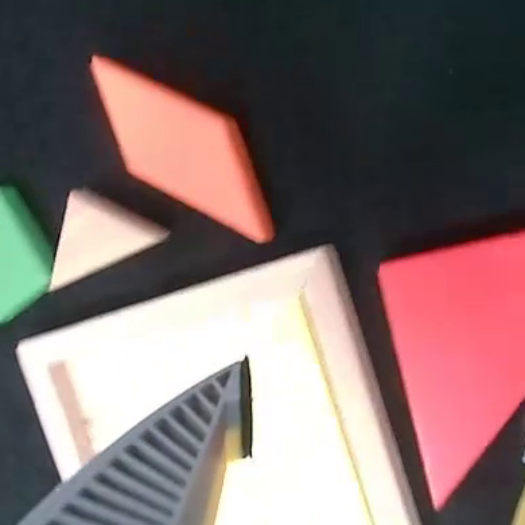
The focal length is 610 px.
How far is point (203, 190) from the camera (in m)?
0.18
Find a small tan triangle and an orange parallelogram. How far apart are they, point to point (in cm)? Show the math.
Small tan triangle: at (98, 234), depth ≈ 19.8 cm
Orange parallelogram: at (179, 147), depth ≈ 18.0 cm
Offset across the image ≈ 3.8 cm
Depth offset = 19.8 − 18.0 = 1.8 cm
Distance = √(offset across the image² + depth offset²) = √(3.8² + 1.8²) = 4.2 cm
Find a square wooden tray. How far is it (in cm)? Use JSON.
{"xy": [171, 317], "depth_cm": 19.4}
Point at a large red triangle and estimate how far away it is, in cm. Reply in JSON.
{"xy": [496, 308], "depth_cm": 15.8}
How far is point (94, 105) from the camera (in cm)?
19.7
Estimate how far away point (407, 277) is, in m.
0.17
